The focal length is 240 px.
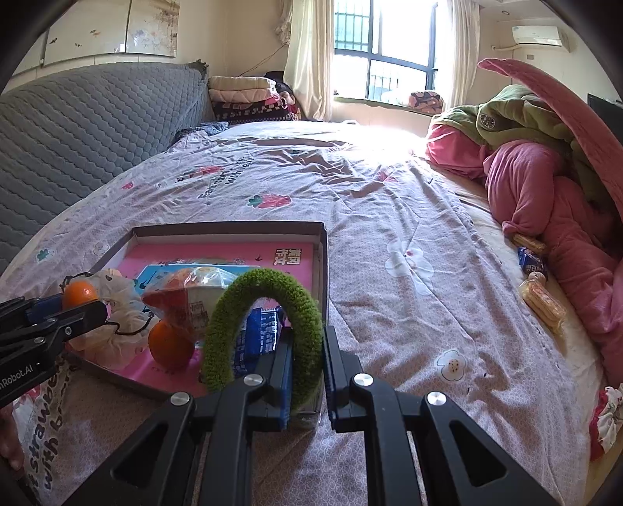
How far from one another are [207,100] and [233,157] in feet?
4.287

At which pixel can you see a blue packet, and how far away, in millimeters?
[264,331], 164 millimeters

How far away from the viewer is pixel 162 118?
2.936 ft

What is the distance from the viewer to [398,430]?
0.169 ft

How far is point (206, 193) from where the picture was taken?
0.441m

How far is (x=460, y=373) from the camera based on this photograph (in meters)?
0.162

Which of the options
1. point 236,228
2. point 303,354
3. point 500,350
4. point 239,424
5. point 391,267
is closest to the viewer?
point 239,424

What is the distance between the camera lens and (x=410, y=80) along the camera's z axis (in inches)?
90.99

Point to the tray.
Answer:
(321, 249)

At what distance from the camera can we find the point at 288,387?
80mm

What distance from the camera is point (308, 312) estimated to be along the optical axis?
0.363 ft

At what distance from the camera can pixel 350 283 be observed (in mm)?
252

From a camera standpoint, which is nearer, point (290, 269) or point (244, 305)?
point (244, 305)

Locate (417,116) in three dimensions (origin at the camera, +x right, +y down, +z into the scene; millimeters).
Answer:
(1253, -1808, 2137)

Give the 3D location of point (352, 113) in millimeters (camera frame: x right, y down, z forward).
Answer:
(487, -1790, 2228)

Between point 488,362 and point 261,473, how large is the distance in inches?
8.24

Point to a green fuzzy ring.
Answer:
(264, 292)

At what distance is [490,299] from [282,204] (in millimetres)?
347

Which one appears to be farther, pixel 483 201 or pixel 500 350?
pixel 483 201

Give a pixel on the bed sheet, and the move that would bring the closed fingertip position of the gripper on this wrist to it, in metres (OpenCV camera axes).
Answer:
[369, 202], offset (0.107, -0.162, 0.279)

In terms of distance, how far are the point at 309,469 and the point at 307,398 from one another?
2.57 inches
